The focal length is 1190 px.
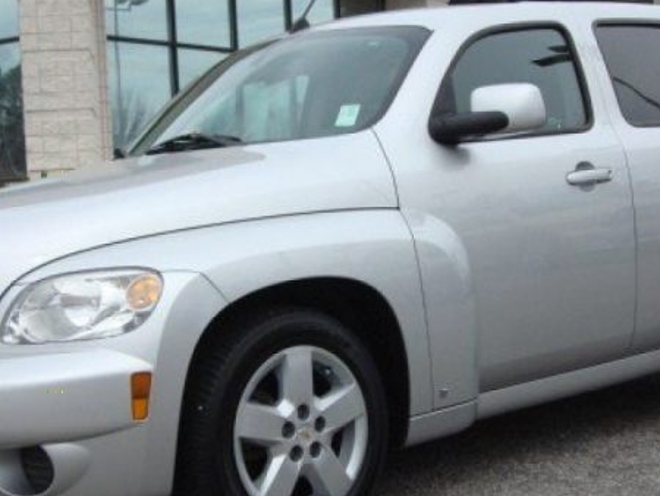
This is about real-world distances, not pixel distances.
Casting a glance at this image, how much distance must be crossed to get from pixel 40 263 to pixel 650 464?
2396 mm

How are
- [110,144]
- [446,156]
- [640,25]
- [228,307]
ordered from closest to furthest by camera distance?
[228,307] → [446,156] → [640,25] → [110,144]

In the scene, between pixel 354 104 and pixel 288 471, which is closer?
pixel 288 471

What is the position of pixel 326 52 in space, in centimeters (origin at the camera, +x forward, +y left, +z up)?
(444, 1, 72)

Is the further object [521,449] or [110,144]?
[110,144]

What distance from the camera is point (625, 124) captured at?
15.3ft

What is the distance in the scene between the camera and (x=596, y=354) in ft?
14.5

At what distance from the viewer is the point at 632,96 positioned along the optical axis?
4795mm

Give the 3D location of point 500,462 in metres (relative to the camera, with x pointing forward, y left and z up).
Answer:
(4.50, -0.66, -0.82)

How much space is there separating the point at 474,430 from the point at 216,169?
6.58 feet

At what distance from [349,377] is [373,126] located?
87cm

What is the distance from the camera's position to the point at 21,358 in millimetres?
3148

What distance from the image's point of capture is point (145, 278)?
323cm

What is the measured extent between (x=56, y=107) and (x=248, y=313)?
11.1 metres

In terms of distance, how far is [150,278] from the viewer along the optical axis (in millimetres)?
3236

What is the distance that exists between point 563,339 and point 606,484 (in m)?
0.54

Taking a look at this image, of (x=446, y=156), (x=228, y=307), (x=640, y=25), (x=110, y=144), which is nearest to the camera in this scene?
(x=228, y=307)

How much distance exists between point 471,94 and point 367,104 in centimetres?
37

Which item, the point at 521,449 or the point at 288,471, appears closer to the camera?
the point at 288,471

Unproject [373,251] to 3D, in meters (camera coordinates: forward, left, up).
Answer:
(3.69, -0.13, -0.01)

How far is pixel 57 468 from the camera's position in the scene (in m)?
3.14

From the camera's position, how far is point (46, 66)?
14.0 meters

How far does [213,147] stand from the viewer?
422 cm
